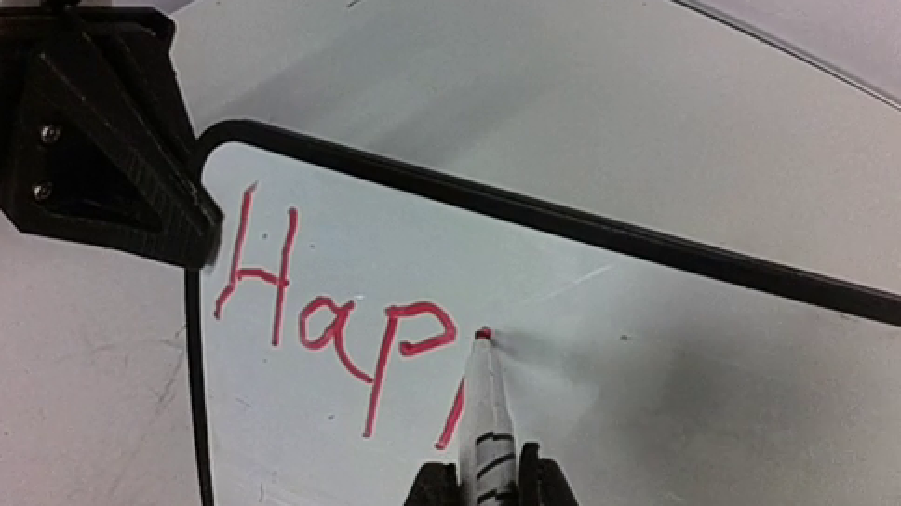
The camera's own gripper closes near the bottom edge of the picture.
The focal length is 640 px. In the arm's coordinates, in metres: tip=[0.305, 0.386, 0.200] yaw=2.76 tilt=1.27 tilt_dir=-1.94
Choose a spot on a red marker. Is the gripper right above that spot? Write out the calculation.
Red marker: at (488, 417)
Spot straight below the gripper: below the picture
Offset right in the picture ≈ -0.002 m
Offset up in the picture ≈ 0.015 m
Picture right, in the arm's axes = (cos(yaw), sin(yaw)) = (cos(2.76), sin(2.76)) = (-0.928, 0.372)
Picture up, in the arm's axes = (-sin(yaw), cos(yaw)) = (-0.372, -0.928)
Move = offset right × picture right + offset up × picture up = -0.002 × (-0.928, 0.372) + 0.015 × (-0.372, -0.928) = (-0.004, -0.015) m
Goal = tip + move = (0.305, 0.386) + (-0.004, -0.015) = (0.301, 0.371) m
Length of the move = √((-0.004)² + (-0.015)²) = 0.016 m
Lined up (within 0.02 m)? 0.016 < 0.02, so yes
